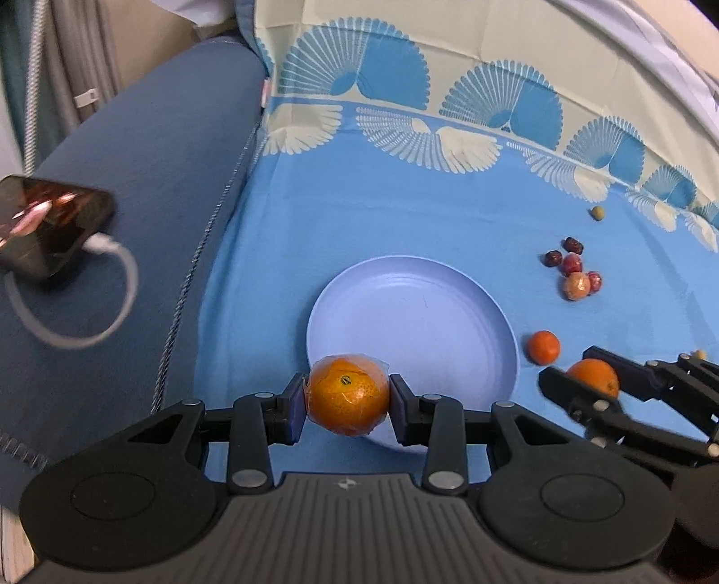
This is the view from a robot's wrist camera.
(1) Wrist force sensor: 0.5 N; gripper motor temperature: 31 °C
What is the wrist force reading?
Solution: 0.5 N
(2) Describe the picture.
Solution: A black gripper holds an orange fruit over a pale purple plate on a blue patterned cloth, with small fruits to the right and a phone on a dark blue armrest to the left.
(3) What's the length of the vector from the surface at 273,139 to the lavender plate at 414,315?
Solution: 0.379 m
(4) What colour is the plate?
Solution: The plate is pale lavender.
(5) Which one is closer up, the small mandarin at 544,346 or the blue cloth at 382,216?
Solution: The small mandarin
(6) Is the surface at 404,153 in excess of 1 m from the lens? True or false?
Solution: False
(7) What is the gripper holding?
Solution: It is holding an orange citrus fruit.
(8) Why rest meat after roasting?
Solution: Resting lets the juices settle back through the meat so it stays moist when cut.
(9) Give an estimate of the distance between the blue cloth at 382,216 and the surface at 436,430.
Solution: 0.366 m
